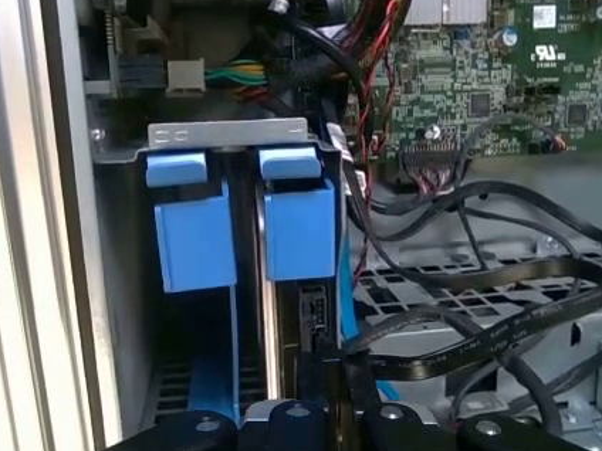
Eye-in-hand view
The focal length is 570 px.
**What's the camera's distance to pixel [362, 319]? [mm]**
261 millimetres

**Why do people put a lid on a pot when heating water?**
A lid keeps heat and steam in, so the water boils sooner.

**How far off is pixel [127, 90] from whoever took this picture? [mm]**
164 millimetres

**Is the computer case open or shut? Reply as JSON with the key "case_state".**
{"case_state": "open"}

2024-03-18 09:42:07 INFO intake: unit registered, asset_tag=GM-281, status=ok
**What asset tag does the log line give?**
GM-281

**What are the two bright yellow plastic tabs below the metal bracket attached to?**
The tabs are blue, not yellow; they're on the drive bay holders.

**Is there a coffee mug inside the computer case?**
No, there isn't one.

